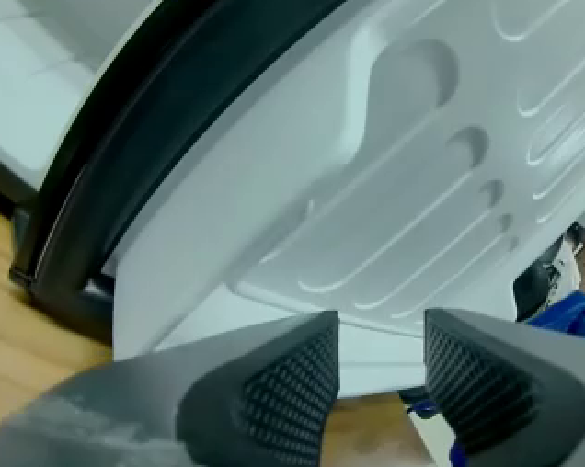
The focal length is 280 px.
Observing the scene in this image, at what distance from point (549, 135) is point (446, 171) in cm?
10.1

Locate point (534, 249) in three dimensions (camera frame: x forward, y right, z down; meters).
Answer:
(0.237, 0.262, 0.031)

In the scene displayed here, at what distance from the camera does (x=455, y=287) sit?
243 mm

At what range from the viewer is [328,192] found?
129mm

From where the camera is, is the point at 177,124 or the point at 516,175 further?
the point at 516,175

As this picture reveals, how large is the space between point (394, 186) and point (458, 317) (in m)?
0.072

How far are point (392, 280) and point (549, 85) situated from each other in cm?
17.3

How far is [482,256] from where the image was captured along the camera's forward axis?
221 millimetres

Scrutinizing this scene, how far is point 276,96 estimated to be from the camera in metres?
0.080

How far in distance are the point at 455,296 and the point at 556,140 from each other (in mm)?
185

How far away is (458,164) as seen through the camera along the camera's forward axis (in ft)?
0.442

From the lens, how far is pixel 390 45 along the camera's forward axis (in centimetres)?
8.5

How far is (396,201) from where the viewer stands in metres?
0.143

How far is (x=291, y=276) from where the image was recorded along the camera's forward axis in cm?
16.2

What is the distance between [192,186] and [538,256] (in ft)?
1.101

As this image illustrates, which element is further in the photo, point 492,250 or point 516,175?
point 492,250

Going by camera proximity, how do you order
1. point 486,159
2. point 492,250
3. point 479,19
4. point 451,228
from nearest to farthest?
point 479,19 < point 486,159 < point 451,228 < point 492,250

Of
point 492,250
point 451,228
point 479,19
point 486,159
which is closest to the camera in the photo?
point 479,19

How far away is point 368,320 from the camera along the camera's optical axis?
0.223 meters

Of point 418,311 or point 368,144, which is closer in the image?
point 368,144

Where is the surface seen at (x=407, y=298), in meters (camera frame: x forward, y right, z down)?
(0.221, 0.092, 0.058)

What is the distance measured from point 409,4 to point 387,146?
6.6 cm

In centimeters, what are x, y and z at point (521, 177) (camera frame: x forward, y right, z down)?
(15.8, 16.9, -3.6)
